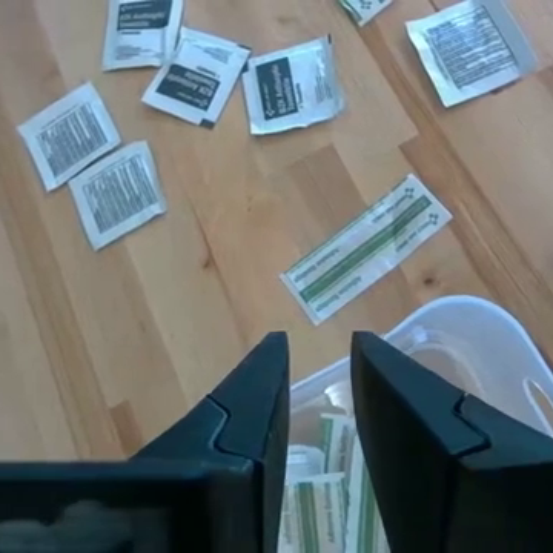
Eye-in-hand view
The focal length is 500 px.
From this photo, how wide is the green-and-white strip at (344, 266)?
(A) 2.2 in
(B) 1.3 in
B
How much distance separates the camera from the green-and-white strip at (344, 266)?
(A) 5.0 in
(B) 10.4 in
B
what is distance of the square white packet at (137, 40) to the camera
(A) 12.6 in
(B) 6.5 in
A
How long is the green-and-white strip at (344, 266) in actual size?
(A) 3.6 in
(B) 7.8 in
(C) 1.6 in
A
